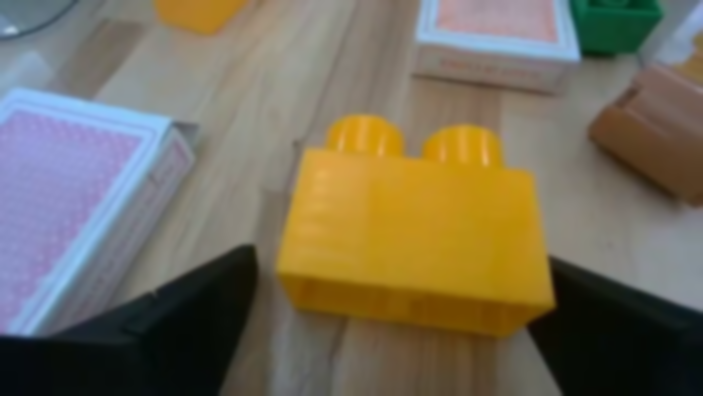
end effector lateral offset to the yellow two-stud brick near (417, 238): right by 0.5 cm
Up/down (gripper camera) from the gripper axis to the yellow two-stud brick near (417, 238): up
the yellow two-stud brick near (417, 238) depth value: 8.4 cm
